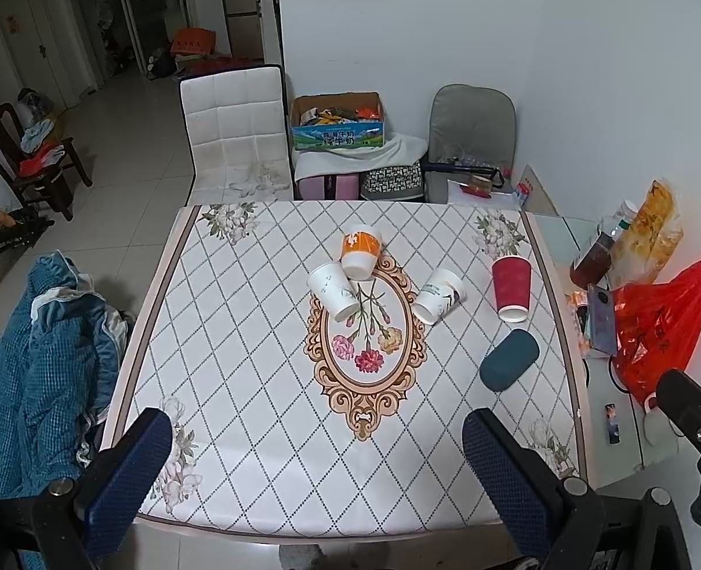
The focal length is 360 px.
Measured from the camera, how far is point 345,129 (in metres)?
1.193

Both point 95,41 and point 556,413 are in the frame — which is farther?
point 95,41

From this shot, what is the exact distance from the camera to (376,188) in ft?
4.370

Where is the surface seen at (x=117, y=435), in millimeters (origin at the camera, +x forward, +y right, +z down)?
(477, -399, 259)

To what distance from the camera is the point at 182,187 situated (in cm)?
198.4

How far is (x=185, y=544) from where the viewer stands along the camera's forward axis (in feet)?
2.864

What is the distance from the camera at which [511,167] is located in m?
1.409

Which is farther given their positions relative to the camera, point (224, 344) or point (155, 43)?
point (155, 43)

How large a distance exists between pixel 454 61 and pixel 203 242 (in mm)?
1168

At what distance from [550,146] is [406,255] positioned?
2.842 feet

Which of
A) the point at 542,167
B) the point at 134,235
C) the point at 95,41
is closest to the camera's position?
the point at 542,167

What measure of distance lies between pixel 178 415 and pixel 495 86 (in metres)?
1.552

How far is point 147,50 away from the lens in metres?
3.112

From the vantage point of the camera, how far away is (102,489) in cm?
6.0

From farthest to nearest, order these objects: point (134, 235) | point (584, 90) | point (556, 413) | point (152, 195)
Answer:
point (152, 195) > point (134, 235) > point (584, 90) > point (556, 413)

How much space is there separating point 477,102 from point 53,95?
4.615 m

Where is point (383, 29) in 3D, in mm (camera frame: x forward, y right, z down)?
(1076, 148, -954)

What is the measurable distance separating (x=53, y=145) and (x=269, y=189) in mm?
1685

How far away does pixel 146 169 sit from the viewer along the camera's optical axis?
2115 mm

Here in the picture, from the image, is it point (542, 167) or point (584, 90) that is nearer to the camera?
point (584, 90)

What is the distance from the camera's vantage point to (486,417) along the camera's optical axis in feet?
0.332

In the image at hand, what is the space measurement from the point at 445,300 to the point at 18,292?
2.316 m

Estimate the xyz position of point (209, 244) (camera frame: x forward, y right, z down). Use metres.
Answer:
(0.734, -0.309, -0.091)
